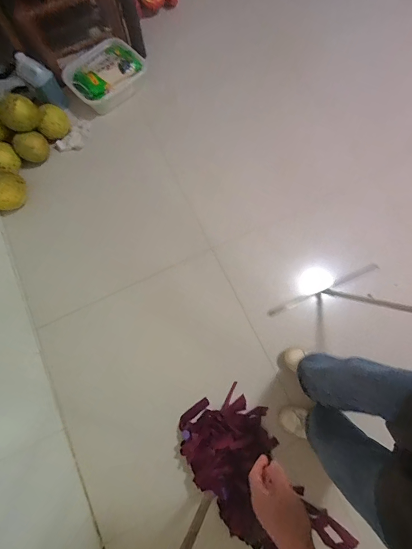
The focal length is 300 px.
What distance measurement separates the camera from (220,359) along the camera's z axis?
117.8 centimetres

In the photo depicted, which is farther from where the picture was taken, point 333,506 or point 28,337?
point 28,337

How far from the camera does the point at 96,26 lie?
1.55m

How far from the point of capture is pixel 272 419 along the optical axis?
3.593 feet

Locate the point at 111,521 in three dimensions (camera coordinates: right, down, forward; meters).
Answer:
(-0.327, 0.858, 1.058)

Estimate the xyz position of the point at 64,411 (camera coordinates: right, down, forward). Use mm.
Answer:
(-529, 510, 1136)

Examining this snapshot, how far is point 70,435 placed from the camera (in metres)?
1.11

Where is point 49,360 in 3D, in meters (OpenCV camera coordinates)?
(-0.597, 0.329, 1.160)

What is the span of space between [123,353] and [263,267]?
0.69 m

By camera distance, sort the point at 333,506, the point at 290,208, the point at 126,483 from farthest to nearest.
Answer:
the point at 290,208, the point at 126,483, the point at 333,506

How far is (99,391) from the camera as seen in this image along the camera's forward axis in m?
1.18

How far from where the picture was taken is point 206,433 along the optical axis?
1.04m

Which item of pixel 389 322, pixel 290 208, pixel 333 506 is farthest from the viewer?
pixel 290 208

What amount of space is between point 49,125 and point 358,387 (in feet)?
4.96

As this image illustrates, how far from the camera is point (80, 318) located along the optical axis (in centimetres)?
118.8

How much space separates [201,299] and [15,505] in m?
0.85

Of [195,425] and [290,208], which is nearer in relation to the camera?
[195,425]

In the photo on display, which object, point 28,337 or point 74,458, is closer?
point 74,458

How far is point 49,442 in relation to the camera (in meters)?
1.05

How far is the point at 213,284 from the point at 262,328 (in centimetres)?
26.1

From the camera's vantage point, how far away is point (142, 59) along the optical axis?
144.3cm

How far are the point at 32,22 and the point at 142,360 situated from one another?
147.2 centimetres

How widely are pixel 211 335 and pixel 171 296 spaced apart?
0.733ft
